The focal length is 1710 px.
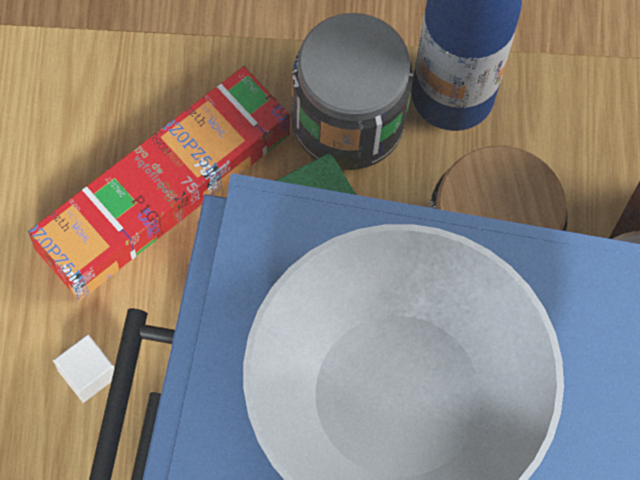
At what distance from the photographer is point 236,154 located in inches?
45.30

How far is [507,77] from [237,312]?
0.480m

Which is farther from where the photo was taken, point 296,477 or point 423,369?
point 423,369

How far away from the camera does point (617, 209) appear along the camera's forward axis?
1.184 m

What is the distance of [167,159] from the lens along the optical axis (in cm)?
114.8

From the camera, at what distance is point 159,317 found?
1.149m

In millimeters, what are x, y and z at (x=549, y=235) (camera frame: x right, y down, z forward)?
(109, -2, 811)

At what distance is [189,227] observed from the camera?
46.11 inches

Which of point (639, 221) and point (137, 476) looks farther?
point (639, 221)

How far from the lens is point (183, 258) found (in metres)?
1.163

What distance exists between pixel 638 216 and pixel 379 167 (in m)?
0.192

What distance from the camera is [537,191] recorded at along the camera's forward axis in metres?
1.079

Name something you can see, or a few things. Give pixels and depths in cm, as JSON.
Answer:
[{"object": "cube", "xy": [85, 368], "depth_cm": 110.6}, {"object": "bowl", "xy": [403, 362], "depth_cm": 78.4}]

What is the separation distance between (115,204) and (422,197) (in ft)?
0.698

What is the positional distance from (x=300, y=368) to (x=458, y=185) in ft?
1.089

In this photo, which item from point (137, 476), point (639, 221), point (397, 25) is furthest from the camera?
point (397, 25)

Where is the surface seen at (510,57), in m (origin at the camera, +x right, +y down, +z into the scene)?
(0.137, -0.131, 1.222)

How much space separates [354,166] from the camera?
1.177 meters
